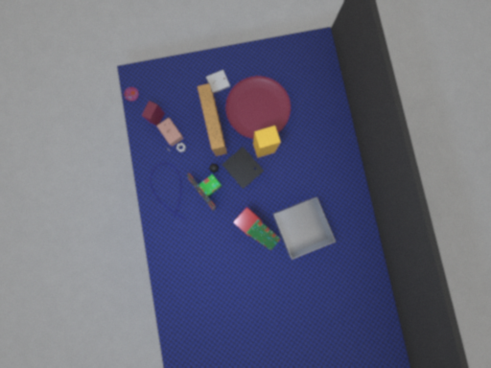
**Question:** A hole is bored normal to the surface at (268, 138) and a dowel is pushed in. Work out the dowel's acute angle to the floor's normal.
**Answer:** 0°.

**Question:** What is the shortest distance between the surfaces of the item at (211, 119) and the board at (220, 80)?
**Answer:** 2.1 centimetres.

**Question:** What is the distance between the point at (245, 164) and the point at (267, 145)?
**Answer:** 17.6 centimetres.

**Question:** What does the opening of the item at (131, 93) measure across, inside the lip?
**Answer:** 5.8 centimetres.

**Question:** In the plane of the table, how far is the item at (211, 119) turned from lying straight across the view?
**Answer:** 77°.

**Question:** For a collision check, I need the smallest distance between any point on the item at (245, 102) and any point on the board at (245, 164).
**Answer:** 4.2 centimetres.

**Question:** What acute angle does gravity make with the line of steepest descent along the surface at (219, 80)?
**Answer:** 86°.

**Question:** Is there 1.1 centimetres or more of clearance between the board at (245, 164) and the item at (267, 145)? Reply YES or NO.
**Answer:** YES.

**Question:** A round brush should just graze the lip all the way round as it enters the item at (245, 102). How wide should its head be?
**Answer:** 26.8 centimetres.

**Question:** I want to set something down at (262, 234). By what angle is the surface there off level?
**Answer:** 53°.

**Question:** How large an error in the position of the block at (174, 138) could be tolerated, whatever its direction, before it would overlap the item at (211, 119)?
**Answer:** 11.6 centimetres.

